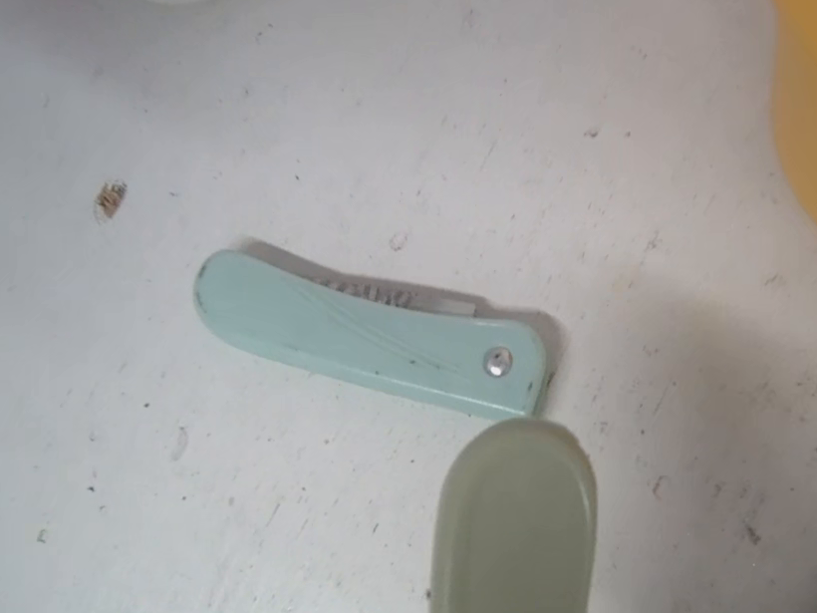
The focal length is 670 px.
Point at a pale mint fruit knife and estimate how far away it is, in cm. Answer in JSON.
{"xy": [456, 362], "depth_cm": 16.1}
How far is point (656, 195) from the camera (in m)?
0.16
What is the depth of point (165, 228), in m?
0.19
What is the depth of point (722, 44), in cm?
16.2
